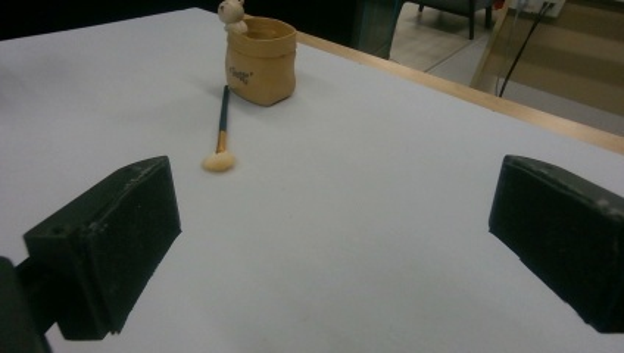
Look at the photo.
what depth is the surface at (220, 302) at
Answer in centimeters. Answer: About 19.2 cm.
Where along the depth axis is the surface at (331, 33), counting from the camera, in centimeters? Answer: About 166.8 cm.
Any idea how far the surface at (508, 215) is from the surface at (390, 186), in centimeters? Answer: About 19.7 cm.
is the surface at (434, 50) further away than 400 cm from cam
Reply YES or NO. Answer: NO.
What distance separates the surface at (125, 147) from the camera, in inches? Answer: About 11.8 in.
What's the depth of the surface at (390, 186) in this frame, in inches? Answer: About 11.0 in.
